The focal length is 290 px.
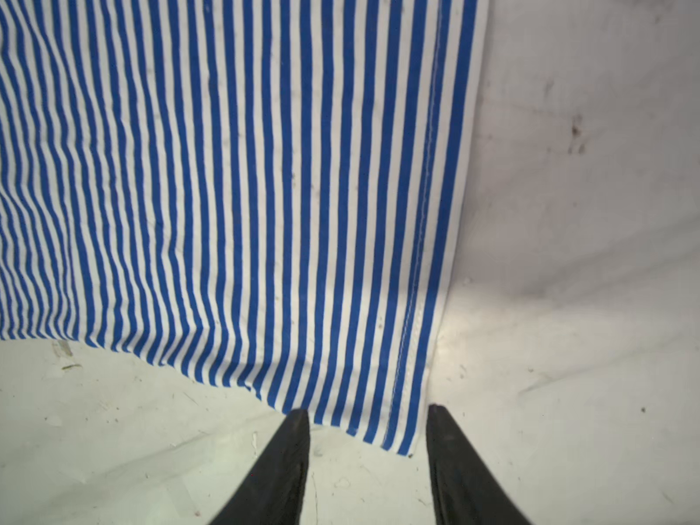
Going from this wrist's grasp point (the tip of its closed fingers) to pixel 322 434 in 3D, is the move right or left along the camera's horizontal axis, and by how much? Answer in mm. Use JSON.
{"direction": "left", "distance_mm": 20}

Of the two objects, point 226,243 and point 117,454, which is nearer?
point 226,243

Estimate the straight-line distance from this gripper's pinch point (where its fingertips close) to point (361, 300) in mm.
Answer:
60

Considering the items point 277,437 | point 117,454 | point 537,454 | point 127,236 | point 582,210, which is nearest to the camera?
point 277,437

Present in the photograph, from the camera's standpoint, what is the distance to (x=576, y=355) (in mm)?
127

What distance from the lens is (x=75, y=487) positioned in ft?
0.823

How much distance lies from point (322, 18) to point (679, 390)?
0.211 m

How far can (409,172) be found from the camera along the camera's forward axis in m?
0.126

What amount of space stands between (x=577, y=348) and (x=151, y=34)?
239 millimetres

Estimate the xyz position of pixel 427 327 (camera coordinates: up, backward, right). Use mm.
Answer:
(-29, -141, 38)

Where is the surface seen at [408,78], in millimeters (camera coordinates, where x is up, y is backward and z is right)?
(70, -118, 24)

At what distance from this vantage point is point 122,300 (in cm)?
18.9

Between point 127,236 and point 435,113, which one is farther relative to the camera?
point 127,236

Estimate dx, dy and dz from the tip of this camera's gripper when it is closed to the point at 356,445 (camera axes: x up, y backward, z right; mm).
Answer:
(-49, -74, 0)

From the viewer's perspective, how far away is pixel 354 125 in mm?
128

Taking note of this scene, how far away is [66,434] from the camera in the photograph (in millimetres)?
237

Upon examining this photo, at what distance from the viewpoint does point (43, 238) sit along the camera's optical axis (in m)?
0.194

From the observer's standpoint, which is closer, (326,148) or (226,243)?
(326,148)

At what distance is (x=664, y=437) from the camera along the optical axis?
125mm

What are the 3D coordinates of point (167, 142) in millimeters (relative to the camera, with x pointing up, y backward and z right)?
(57, -155, -93)

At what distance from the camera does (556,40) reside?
102 mm

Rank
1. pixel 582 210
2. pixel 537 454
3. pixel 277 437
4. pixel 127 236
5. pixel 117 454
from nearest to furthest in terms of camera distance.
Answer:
pixel 277 437 < pixel 582 210 < pixel 537 454 < pixel 127 236 < pixel 117 454

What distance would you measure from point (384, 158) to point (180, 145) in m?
0.104

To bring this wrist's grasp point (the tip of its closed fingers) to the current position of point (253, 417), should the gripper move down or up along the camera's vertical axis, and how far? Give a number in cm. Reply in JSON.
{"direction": "down", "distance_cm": 3.9}

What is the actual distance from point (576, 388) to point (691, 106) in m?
0.112

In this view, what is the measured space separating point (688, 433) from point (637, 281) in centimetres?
7.0
